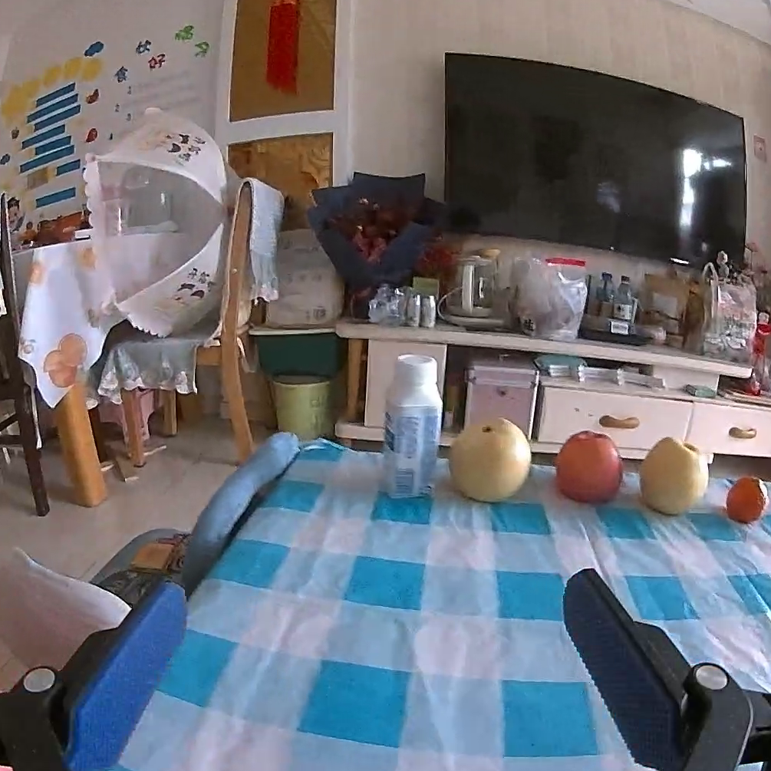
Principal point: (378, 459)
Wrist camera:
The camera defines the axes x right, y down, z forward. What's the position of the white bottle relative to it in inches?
(1.4, -0.6, 17.1)
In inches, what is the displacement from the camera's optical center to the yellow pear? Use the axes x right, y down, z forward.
(4.4, 0.5, 17.0)
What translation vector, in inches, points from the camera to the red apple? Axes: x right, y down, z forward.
(8.5, 0.8, 17.2)
